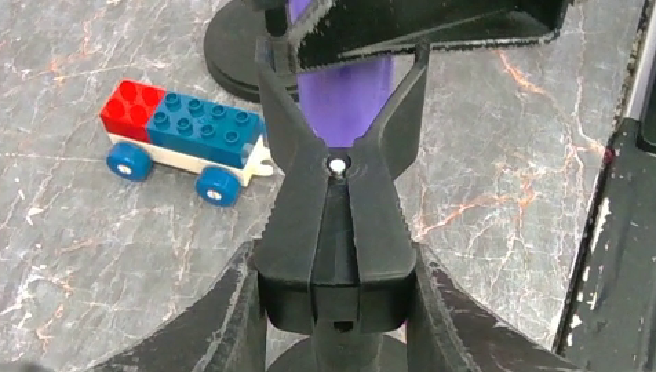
depth of point (331,208)
[1] 0.04 metres
[2] 0.13 metres
[3] 0.07 metres

2

Judging from the image, how far is point (214,303) from point (257,263)? A rough figure will do.

0.02 metres.

Checking: how far is point (135,190) from my camera right now?
[1] 0.20 metres
[2] 0.40 metres
[3] 0.10 metres

2

How far away does point (382,196) sit from the point where this was shot?
[1] 0.24 metres
[2] 0.07 metres
[3] 0.13 metres

3

For this image, determine the depth of point (214,303).
[1] 0.06 metres
[2] 0.19 metres
[3] 0.36 metres
[4] 0.10 metres

4

